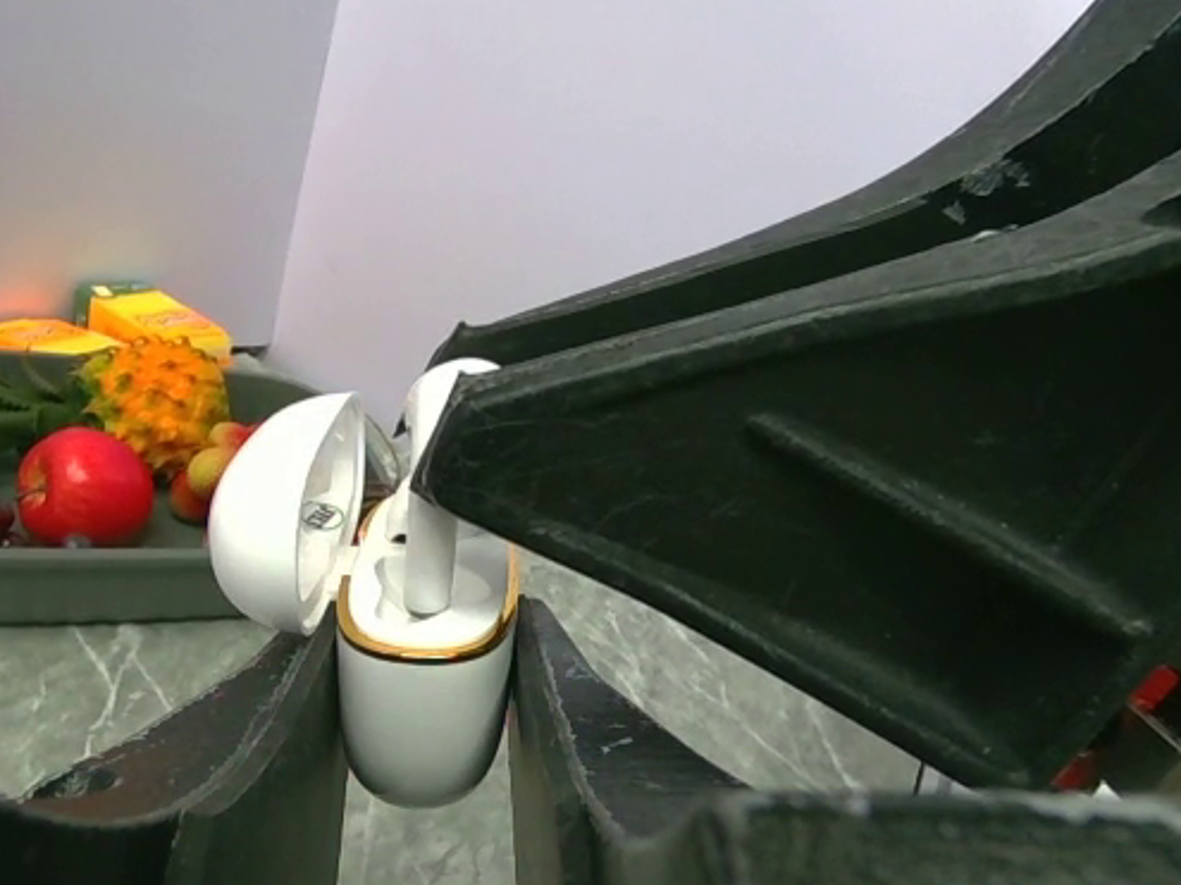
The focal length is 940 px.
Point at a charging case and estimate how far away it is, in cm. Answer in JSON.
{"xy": [421, 678], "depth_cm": 11.0}
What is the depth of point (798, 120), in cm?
66.1
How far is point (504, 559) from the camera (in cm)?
12.6
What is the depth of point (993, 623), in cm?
10.8
